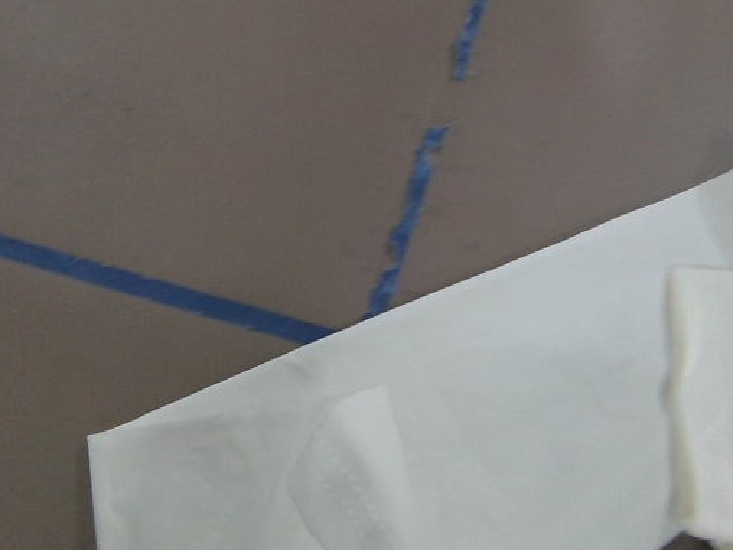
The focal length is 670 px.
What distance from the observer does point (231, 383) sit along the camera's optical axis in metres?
0.280

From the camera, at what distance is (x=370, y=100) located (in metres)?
0.334

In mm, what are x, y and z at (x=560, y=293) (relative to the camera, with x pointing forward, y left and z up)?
(299, -87, -8)

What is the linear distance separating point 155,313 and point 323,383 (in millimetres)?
79

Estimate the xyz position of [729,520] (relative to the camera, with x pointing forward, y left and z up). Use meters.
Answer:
(0.261, -0.145, -0.098)

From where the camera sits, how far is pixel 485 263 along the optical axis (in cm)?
30.6

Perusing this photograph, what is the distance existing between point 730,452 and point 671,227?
0.105m

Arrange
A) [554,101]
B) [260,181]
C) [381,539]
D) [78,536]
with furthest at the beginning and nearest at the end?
[554,101], [260,181], [78,536], [381,539]

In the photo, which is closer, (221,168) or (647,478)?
(647,478)

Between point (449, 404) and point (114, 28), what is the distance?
24.8 cm

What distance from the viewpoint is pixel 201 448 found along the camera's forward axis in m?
0.270

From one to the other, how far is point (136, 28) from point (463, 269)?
20.4cm

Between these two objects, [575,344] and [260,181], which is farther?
[260,181]

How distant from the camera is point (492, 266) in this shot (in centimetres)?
30.5

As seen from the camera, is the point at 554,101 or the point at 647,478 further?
the point at 554,101

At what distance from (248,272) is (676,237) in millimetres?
199

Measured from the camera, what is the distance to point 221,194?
1.028ft

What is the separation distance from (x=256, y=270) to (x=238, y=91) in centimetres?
9.4

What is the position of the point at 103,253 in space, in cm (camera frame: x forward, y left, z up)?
(30.1, 11.7, 0.9)

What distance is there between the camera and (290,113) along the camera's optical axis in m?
0.330

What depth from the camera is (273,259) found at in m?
0.303

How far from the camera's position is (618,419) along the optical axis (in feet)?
0.917

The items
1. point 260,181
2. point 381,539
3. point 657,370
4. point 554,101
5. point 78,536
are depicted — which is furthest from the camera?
point 554,101
